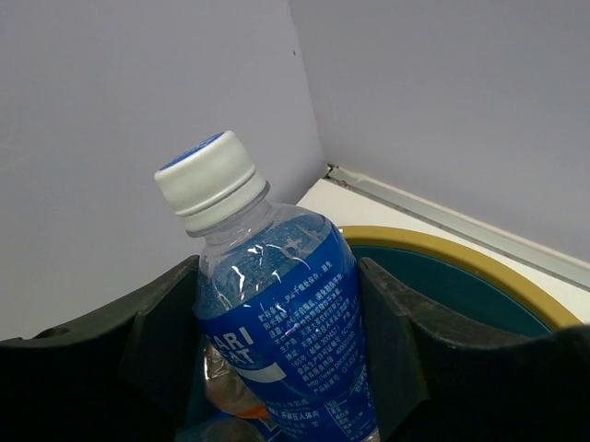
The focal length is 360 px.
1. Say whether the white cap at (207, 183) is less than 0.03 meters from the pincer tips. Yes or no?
No.
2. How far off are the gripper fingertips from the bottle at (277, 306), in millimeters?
41 millimeters.
